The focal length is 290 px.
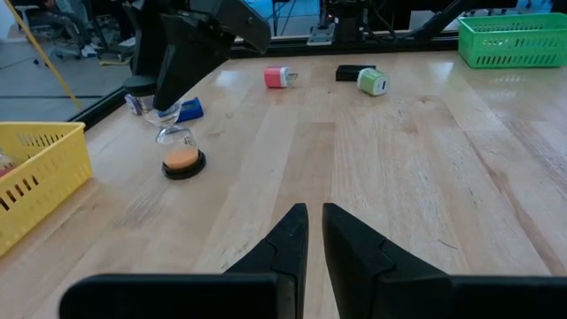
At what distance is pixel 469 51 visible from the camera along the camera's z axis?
0.45 m

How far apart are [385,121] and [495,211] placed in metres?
0.16

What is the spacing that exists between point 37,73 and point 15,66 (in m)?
0.69

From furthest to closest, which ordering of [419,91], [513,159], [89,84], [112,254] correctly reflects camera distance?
[89,84] > [419,91] > [513,159] > [112,254]

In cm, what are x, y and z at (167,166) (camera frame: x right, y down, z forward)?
(-12.0, 0.4, 29.2)

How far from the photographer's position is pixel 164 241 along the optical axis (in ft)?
0.75

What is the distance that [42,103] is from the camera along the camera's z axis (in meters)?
2.76

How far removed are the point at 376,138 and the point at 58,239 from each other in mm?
318

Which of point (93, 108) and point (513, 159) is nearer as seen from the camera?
point (513, 159)

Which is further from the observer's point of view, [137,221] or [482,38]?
[482,38]

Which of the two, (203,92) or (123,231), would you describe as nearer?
(123,231)

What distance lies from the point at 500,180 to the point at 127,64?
13.442 ft

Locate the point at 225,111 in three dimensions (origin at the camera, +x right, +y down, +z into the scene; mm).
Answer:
(-86, -74, 412)

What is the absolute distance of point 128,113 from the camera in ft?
1.43

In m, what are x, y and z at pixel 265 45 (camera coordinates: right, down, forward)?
(-0.015, -0.088, 0.216)

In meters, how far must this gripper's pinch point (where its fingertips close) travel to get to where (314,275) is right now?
0.10

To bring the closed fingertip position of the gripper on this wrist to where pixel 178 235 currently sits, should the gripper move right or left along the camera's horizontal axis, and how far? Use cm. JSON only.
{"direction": "left", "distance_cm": 9.7}

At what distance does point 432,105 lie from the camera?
0.37 m

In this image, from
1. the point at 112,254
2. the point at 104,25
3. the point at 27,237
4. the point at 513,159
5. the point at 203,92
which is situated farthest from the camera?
the point at 104,25

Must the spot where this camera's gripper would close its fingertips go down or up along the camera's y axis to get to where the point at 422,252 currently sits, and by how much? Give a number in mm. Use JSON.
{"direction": "down", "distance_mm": 44}

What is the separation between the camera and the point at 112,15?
11.468 ft

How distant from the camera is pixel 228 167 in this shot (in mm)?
301

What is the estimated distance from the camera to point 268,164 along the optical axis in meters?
0.30

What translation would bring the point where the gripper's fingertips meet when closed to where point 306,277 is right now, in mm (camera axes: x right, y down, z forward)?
(4, 58, 83)

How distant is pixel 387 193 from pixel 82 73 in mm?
4117

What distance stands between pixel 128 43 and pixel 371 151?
405.6 centimetres

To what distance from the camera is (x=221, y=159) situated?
0.32 metres
